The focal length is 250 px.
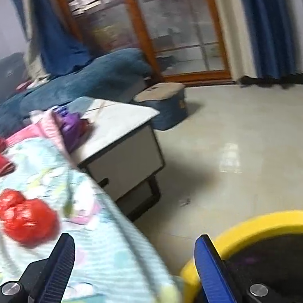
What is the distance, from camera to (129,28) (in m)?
2.368

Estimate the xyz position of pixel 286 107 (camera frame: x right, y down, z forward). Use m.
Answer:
(0.908, -0.311, 1.505)

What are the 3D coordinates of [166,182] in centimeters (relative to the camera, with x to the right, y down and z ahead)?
(7.3, 15.0, 122.0)

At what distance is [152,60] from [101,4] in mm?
843

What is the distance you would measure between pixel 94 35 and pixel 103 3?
409mm

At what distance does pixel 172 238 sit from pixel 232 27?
1.572 metres

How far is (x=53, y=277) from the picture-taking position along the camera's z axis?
8.0cm

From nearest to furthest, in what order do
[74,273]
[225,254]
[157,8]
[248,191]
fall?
[74,273] < [225,254] < [248,191] < [157,8]

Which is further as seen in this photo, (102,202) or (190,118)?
(190,118)

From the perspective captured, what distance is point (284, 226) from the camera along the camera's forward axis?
26.3 cm

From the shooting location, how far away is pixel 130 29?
237.4 cm

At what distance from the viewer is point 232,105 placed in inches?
68.17

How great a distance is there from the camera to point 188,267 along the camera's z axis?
0.256 metres

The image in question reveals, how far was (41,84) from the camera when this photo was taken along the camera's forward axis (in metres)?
2.277

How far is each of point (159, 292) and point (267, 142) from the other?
1254mm

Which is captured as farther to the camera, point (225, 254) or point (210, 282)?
point (225, 254)

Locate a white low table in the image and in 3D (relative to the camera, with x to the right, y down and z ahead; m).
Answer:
(120, 142), at (-0.106, -0.034, 0.865)

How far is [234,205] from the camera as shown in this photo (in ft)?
3.204
